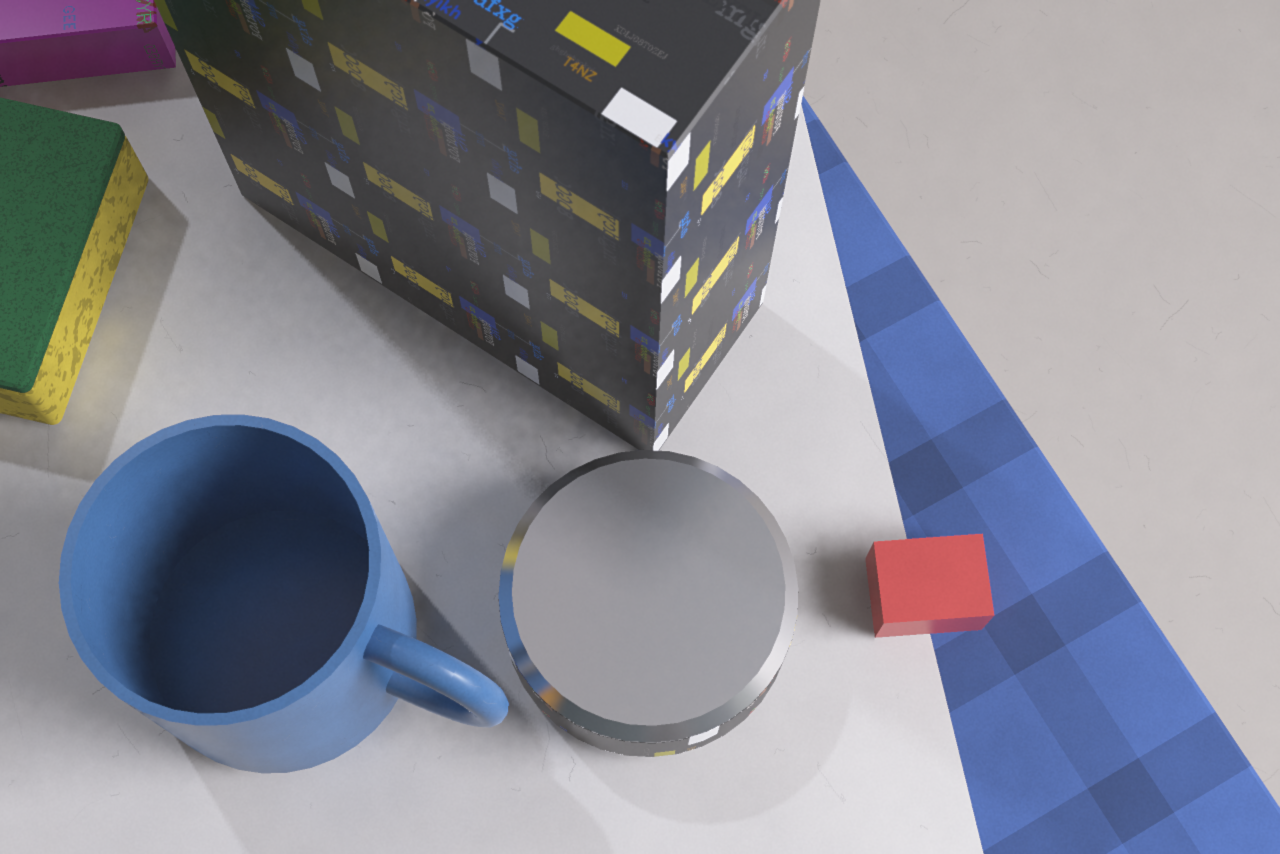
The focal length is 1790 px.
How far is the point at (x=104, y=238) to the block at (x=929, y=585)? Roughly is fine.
0.27 metres
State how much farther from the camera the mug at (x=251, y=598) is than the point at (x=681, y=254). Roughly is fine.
0.11 metres
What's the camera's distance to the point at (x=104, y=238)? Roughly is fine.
0.55 metres
